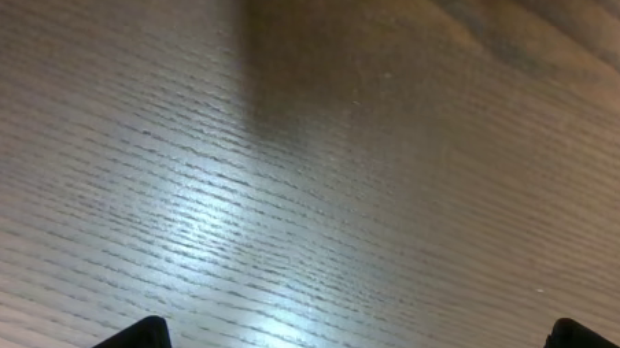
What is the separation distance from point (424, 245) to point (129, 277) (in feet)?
0.399

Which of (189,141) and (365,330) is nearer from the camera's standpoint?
(189,141)

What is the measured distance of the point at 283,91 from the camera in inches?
6.53

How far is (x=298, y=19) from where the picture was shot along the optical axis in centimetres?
15.9

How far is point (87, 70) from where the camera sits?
0.537 ft

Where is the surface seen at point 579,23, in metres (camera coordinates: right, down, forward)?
(0.101, -0.057, 0.159)

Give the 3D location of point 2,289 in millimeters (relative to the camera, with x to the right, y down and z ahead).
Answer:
(-122, 46, 188)

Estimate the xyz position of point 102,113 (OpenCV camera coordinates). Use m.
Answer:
(-0.074, -0.022, 0.168)

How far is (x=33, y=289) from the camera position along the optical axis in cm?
18.8

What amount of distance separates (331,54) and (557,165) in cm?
10.3

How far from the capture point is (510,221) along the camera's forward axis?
18.2 cm

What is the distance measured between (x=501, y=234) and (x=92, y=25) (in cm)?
17.5

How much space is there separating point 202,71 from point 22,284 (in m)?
0.113

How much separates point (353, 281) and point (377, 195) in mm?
40

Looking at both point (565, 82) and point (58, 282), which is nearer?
point (565, 82)

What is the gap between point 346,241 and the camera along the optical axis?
0.602 ft

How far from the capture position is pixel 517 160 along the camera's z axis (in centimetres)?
17.4

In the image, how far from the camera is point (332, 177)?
6.91 inches

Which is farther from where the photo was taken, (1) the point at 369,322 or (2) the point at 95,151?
(1) the point at 369,322

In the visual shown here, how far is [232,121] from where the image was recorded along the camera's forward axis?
0.169 metres

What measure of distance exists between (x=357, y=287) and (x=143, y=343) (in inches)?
4.45
